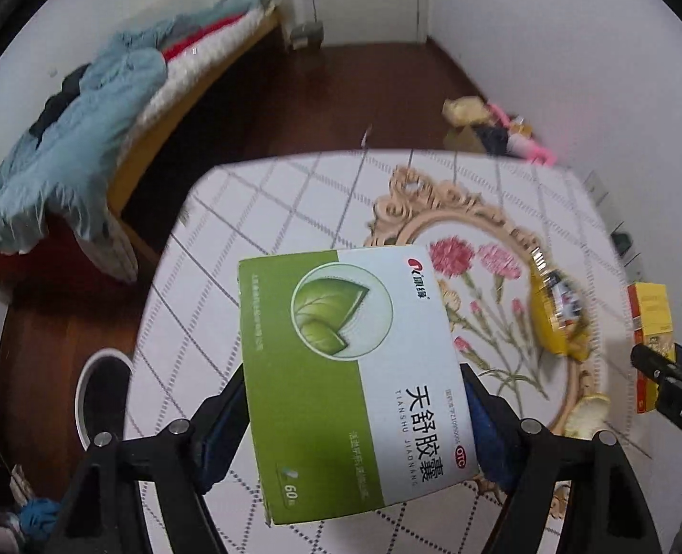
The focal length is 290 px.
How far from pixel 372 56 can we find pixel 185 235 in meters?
1.970

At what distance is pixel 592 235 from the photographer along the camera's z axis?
267 millimetres

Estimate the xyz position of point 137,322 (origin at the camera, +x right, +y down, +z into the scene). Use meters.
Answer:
(-0.655, 0.139, 0.768)

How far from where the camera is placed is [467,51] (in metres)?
1.124

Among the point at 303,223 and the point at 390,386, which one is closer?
the point at 390,386

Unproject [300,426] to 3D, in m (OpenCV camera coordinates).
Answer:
(-0.012, 0.044, 0.078)

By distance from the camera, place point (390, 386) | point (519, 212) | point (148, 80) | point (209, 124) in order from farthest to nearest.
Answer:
point (209, 124) → point (148, 80) → point (519, 212) → point (390, 386)

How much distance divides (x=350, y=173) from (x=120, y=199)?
0.595 meters

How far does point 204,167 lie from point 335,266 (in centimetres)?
123.4

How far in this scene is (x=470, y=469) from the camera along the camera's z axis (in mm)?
74

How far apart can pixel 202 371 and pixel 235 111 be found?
1.507 metres

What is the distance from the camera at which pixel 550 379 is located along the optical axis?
8.00 inches

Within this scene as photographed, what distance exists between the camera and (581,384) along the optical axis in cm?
18.8

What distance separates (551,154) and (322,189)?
0.801 m

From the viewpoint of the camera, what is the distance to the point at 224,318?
0.267 metres

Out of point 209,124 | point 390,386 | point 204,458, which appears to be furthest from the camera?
point 209,124

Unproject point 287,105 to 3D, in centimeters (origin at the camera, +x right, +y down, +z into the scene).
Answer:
(-27.6, -85.5, 126.9)

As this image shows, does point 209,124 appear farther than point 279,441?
Yes

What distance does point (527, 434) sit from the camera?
0.207 ft

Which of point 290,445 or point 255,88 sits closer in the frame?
point 290,445

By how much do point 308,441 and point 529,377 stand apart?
0.222m

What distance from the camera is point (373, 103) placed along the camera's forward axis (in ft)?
3.949

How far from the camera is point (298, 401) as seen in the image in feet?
0.269
